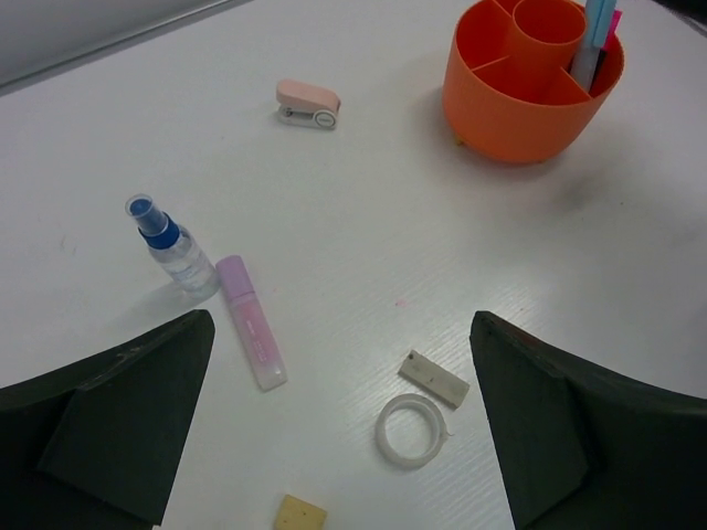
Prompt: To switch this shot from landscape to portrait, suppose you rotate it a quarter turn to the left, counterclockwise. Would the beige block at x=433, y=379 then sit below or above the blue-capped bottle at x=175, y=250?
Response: above

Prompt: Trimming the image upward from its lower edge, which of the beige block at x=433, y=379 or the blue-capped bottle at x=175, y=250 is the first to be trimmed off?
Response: the beige block

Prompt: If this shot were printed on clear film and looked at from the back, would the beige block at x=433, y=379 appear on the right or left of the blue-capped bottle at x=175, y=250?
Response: left

